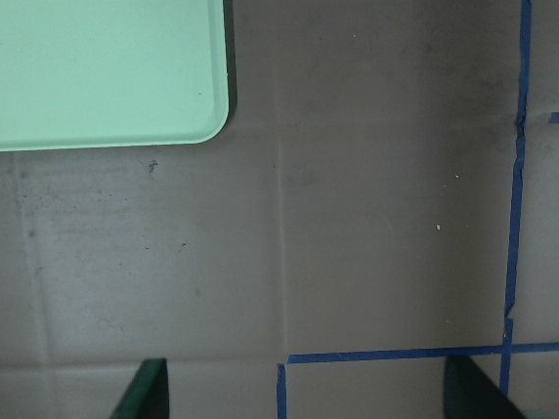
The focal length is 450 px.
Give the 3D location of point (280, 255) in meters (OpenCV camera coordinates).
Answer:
(0.001, 0.047, 0.461)

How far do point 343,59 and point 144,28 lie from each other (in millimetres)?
185

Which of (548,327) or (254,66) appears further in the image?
(548,327)

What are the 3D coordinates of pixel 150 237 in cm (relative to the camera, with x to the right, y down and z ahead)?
(-12.9, 2.8, 45.1)

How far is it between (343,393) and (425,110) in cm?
30.9

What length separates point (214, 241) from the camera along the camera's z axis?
455 millimetres

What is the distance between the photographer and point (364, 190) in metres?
0.451

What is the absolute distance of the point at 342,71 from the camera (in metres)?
0.425

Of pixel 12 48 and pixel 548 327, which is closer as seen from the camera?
pixel 12 48

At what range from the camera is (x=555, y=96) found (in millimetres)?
438

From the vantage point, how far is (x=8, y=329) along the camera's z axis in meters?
0.464

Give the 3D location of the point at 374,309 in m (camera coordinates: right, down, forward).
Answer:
(0.099, 0.104, 0.478)

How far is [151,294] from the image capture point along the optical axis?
1.521 feet

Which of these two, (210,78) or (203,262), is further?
(203,262)

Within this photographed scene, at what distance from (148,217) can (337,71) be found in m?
0.230

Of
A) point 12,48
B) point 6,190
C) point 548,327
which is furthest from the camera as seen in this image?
point 548,327

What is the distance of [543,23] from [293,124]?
0.249 m

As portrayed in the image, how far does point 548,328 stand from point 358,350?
0.205m

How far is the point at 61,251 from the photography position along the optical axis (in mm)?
449

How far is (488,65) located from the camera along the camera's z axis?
0.429m

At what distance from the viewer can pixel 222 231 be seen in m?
0.453

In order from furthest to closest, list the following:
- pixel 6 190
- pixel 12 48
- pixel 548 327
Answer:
pixel 548 327, pixel 6 190, pixel 12 48

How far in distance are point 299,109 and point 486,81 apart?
7.04 inches
